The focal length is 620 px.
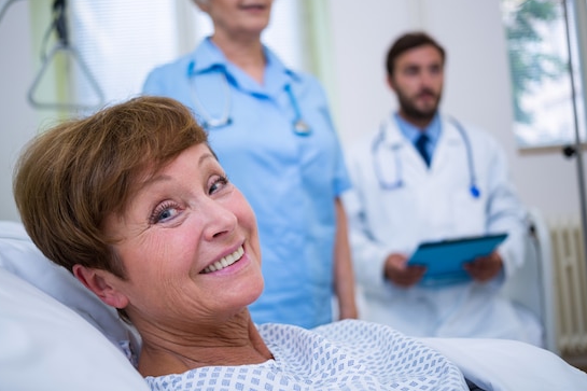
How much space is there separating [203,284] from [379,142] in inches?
57.8

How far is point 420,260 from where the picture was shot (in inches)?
66.7

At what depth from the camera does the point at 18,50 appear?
280 centimetres

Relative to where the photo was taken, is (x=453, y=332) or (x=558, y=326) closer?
(x=453, y=332)

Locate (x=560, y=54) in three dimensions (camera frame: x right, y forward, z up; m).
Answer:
(0.88, 2.08, 0.47)

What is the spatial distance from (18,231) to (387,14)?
7.56ft

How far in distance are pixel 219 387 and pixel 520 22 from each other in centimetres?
180

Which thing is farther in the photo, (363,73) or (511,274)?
(363,73)

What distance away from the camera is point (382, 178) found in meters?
2.13

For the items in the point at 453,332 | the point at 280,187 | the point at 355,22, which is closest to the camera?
the point at 280,187

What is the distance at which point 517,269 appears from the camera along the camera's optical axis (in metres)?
2.16

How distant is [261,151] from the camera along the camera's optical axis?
1.47 meters

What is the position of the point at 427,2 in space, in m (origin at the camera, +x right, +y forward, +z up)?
(0.58, 2.71, 0.84)

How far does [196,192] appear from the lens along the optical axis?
86 cm

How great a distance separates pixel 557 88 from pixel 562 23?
24 centimetres

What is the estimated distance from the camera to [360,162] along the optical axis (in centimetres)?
218

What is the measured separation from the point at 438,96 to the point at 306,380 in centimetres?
153

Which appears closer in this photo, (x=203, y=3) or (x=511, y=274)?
(x=203, y=3)

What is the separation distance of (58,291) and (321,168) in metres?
0.80

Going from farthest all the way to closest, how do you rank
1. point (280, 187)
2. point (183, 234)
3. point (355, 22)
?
1. point (355, 22)
2. point (280, 187)
3. point (183, 234)

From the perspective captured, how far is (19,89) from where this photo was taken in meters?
2.79

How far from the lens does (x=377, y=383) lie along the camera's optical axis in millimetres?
827

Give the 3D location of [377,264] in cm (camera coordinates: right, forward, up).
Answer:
(26, 195, -21)
